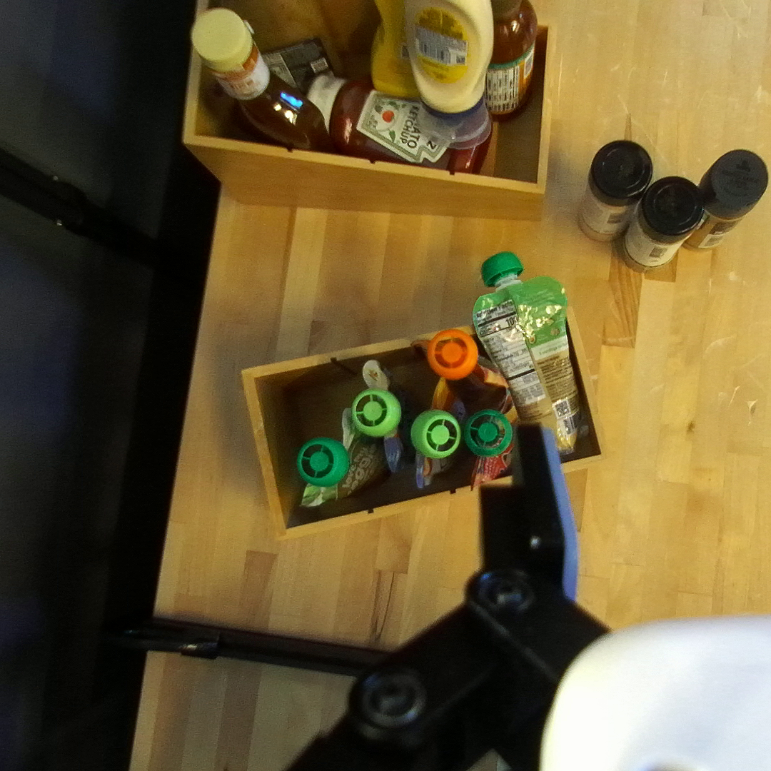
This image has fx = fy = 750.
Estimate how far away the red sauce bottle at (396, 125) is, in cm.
57.4
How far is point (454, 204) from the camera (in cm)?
63.1
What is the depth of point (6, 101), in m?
0.641
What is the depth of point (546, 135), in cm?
59.8
